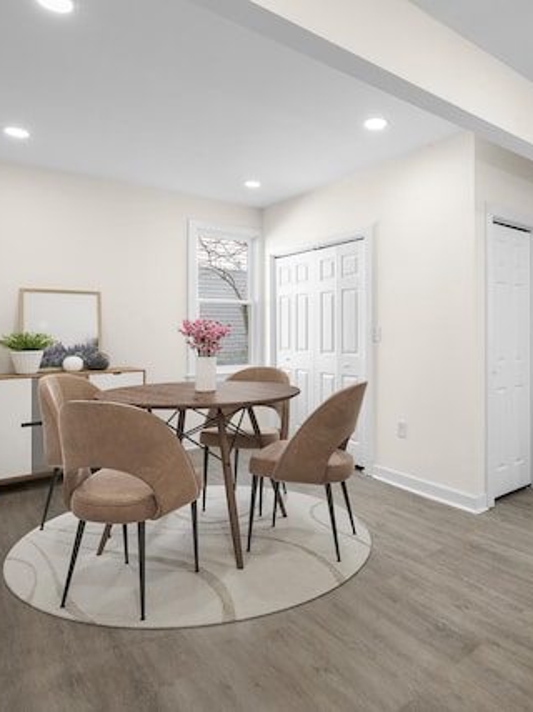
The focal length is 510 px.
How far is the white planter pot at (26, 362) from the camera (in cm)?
381.1
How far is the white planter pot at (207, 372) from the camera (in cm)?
282.2
